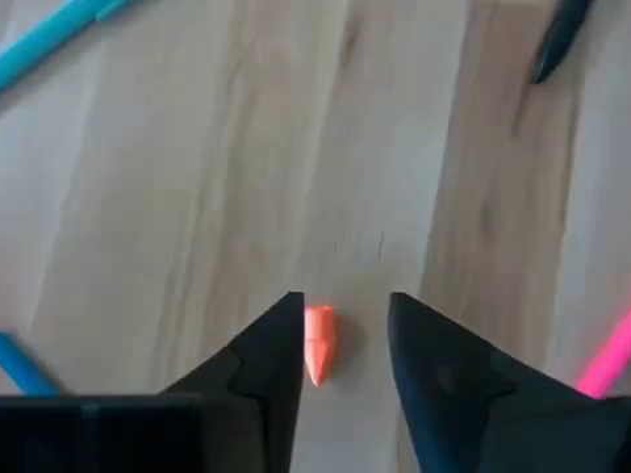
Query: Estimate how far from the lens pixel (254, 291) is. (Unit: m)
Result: 0.152 m.
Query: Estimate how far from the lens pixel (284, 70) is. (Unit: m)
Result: 0.160 m.
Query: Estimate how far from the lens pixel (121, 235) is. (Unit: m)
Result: 0.158 m.
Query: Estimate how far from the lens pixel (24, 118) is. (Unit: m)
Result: 0.166 m.
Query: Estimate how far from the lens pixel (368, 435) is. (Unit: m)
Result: 0.143 m.
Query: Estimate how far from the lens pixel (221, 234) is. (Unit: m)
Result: 0.155 m.
